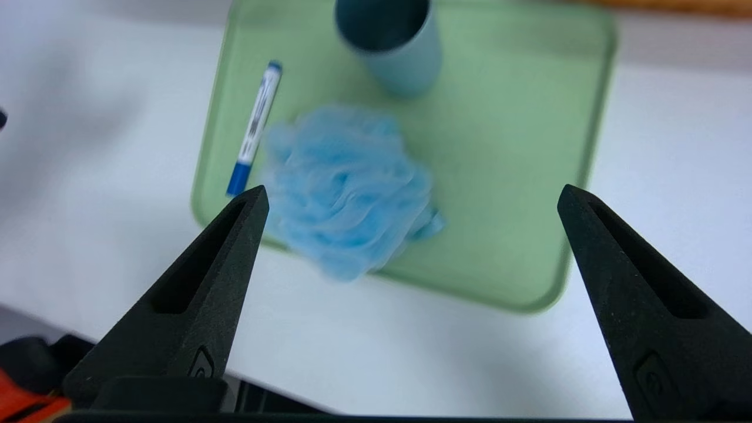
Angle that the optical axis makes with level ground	74°
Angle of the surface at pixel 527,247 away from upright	90°
